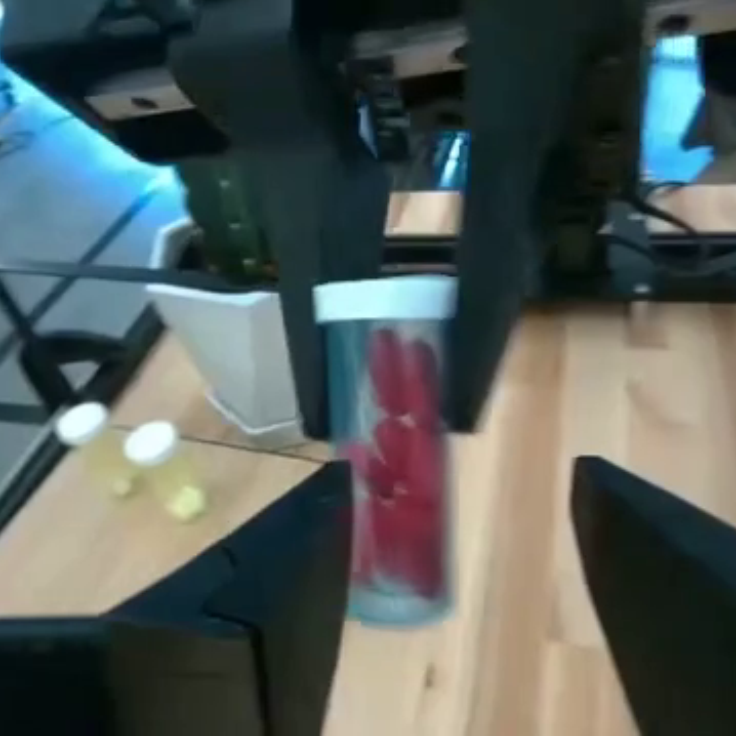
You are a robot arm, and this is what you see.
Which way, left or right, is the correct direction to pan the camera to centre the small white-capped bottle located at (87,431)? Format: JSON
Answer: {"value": "left"}
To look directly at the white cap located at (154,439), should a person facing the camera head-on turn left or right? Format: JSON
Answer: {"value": "right"}
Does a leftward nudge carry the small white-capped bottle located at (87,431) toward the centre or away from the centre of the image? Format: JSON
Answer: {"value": "away from the centre"}
